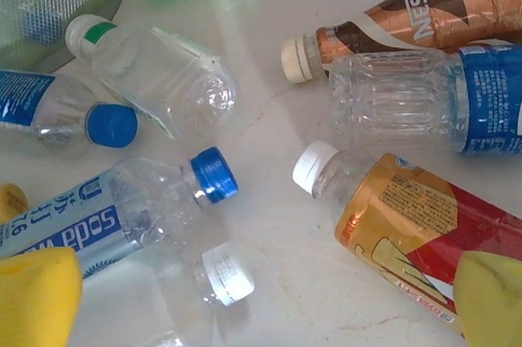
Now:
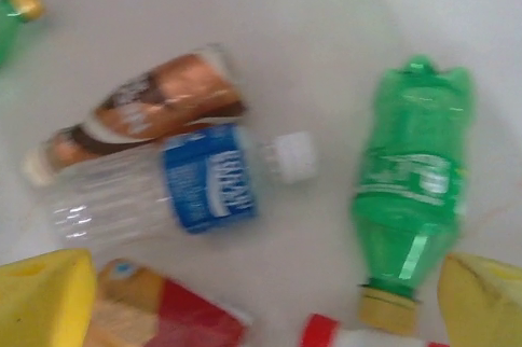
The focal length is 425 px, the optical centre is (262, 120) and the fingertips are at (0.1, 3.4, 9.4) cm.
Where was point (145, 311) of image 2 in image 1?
[444, 203]
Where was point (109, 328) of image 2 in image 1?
[402, 209]
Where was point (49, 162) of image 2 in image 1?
[306, 55]
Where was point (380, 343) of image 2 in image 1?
out of view
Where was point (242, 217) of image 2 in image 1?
out of view
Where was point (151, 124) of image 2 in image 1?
[439, 32]
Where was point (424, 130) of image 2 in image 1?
out of view
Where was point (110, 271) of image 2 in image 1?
[391, 159]
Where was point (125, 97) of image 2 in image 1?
[415, 0]
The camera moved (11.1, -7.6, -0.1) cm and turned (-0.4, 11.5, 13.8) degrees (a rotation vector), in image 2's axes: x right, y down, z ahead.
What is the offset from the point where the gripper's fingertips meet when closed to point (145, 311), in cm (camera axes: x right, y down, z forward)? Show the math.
In image 1: (444, 203)
Lens distortion: small
Without the rotation = (444, 203) rotated by (0.4, -11.5, -13.8) degrees = (363, 162)
Parallax in x = 363 - 145 = 218 px
Pixels from centre = 363 - 262 = 101 px
Depth = (focal length · move right - pixels from centre · move ahead) / parallax = (425 · 11.1 - 101 · (-0.1)) / 218 = (4717.5 - (-10.1)) / 218 = 4727.6 / 218 = 21.7 cm
Right of the camera ≈ -6.0 cm
Down from the camera ≈ 9.9 cm
From the fingertips = (right, down, depth) - fingertips = (-6.0, 9.9, 21.7) - (0.1, 3.4, 9.4) = (-6.1, 6.5, 12.3) cm
Between the fingers? no
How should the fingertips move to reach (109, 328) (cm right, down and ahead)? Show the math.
In image 1: (402, 209)
Lens distortion: small
Without the rotation = (402, 209) rotated by (0.4, -11.5, -13.8) degrees = (329, 177)
Parallax in x = 329 - 109 = 220 px
Pixels from centre = 329 - 262 = 67 px
Depth = (focal length · move right - pixels from centre · move ahead) / parallax = (425 · 11.1 - 67 · (-0.1)) / 220 = (4717.5 - (-6.7)) / 220 = 4724.2 / 220 = 21.5 cm
Right of the camera = (x - centre x) · depth / focal length = (109 - 262) · 21.5 / 425 = -7.7 cm
Down from the camera = (y - centre y) · depth / focal length = (328 - 120) · 21.5 / 425 = 10.5 cm
From the fingertips = (right, down, depth) - fingertips = (-7.7, 10.5, 21.5) - (0.1, 3.4, 9.4) = (-7.8, 7.1, 12.1) cm
Between the fingers? no
